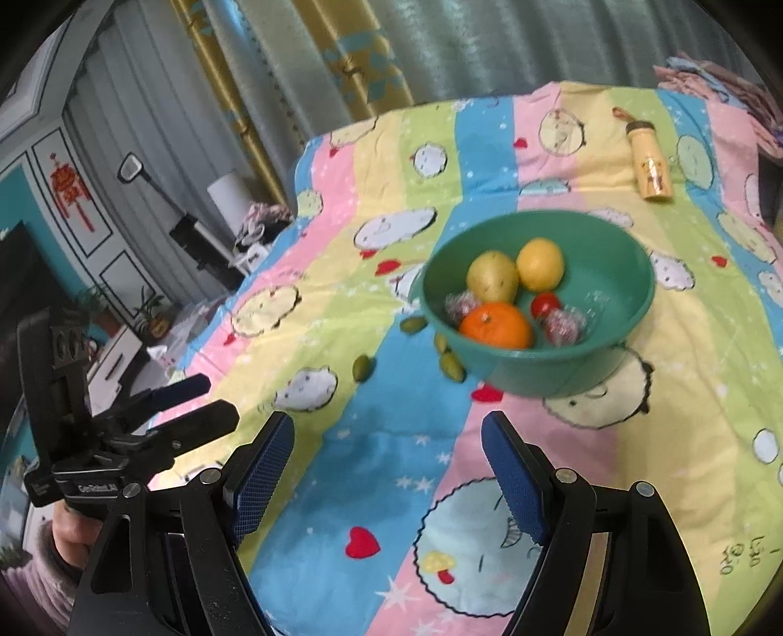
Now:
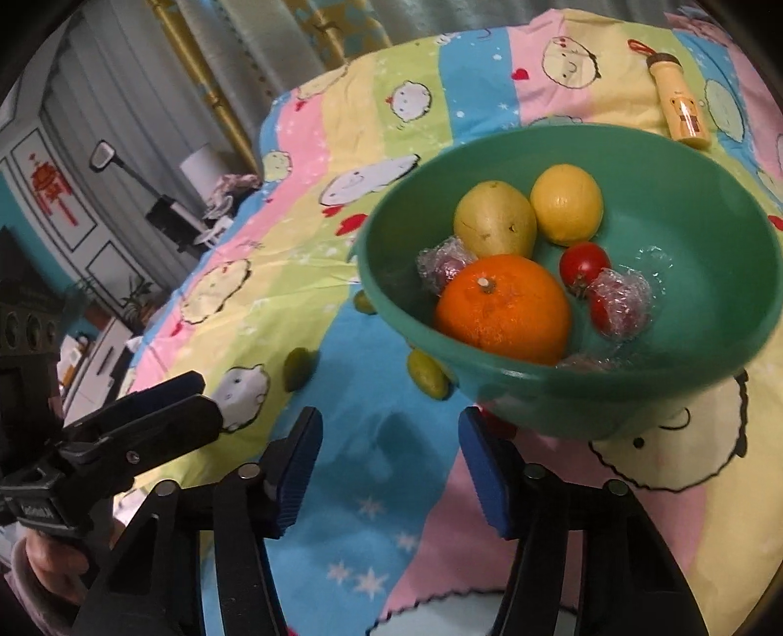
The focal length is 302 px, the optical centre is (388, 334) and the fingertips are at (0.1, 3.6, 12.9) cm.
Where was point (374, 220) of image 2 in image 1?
[424, 274]
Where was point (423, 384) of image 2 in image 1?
[449, 373]
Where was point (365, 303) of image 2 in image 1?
[408, 326]
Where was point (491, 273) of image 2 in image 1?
[488, 313]
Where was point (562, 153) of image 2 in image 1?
[541, 229]
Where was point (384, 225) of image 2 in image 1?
[428, 277]
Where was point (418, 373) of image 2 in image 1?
[447, 367]
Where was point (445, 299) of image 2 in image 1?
[463, 325]
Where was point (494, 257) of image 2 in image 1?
[490, 303]
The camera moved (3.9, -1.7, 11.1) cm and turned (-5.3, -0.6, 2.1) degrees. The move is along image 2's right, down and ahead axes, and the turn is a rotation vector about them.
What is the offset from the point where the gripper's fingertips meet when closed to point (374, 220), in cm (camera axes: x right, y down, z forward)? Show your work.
Same point in image 1: (424, 274)
Lens distortion: small
Without the rotation = (424, 274) rotated by (5.3, 0.6, -2.1) degrees = (425, 243)
Parallax in x = 425 - 374 = 51 px
Pixels from centre = 425 - 388 = 37 px
Depth = (focal length × move right - pixels from centre × move ahead) / parallax = (302 × 3.9 - 37 × 11.1) / 51 = (1177.8 - 410.7) / 51 = 767.1 / 51 = 15.0 cm
Right of the camera ≈ -0.7 cm
Down from the camera ≈ -6.0 cm
Offset = (right, down, depth) - fingertips = (-0.7, -6.0, 15.0) - (0.1, 3.6, 12.9) = (-0.8, -9.6, 2.1) cm
Is that point where the fingertips would close? no
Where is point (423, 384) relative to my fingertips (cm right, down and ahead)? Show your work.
Same point in image 1: (449, 373)
Lens distortion: small
Without the rotation = (449, 373) rotated by (5.3, 0.6, -2.1) degrees = (453, 343)
Parallax in y = 343 - 384 = -41 px
Pixels from centre = 343 - 334 = 9 px
Depth = (focal length × move down - pixels from centre × move ahead) / parallax = (302 × (-1.7) - 9 × 11.1) / (-41) = (-513.4 - 99.9) / (-41) = -613.3 / (-41) = 15.0 cm
Right of the camera = (x - centre x) × depth / focal length = (423 - 388) × 15.0 / 302 = 1.7 cm
Down from the camera = (y - centre y) × depth / focal length = (384 - 334) × 15.0 / 302 = 2.5 cm
Offset = (right, down, depth) - fingertips = (1.7, 2.5, 15.0) - (0.1, 3.6, 12.9) = (1.6, -1.1, 2.1) cm
Is that point where the fingertips would close? no
